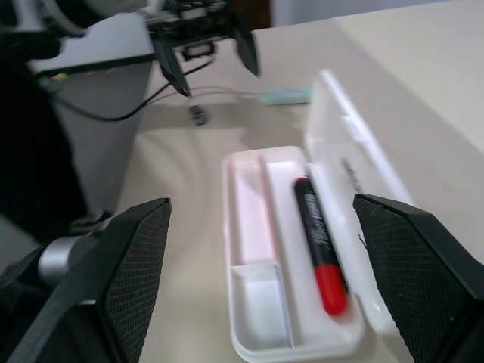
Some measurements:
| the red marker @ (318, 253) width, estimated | 0.7 inches |
